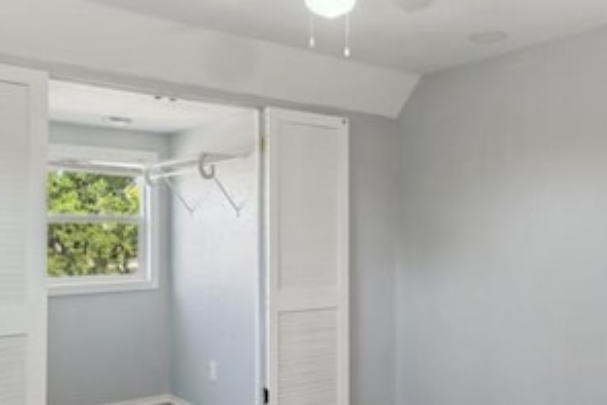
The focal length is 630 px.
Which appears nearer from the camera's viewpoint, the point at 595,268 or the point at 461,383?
the point at 595,268

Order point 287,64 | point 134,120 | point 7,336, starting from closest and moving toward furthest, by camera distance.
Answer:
point 7,336
point 287,64
point 134,120

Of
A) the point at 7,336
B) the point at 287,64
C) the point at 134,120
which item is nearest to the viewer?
the point at 7,336

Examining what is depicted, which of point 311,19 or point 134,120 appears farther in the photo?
point 134,120

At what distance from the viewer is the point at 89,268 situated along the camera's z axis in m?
4.87

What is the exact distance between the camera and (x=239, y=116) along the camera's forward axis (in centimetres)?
419

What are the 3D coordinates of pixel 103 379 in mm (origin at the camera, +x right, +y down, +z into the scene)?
(-1462, 1311, 4662)

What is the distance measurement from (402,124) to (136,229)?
2264mm

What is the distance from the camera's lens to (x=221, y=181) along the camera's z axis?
4.35 m

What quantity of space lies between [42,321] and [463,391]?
247 cm

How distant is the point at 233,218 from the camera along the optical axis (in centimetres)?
420

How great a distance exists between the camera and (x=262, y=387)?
12.3 ft

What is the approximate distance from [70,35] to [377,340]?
2681 mm

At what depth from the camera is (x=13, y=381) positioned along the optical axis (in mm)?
2891

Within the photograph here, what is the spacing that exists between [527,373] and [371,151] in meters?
1.77

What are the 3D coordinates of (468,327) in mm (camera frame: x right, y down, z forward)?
(1033, 788, 3842)

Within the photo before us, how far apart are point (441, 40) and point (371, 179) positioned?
3.88 ft

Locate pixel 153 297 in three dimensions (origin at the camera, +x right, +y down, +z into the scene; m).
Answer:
(-1.17, 0.75, 4.96)

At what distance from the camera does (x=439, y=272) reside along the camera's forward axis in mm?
4066

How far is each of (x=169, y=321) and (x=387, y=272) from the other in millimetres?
1816

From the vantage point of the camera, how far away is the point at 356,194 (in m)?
4.25

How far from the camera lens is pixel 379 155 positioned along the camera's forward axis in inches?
172

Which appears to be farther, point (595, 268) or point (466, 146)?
point (466, 146)
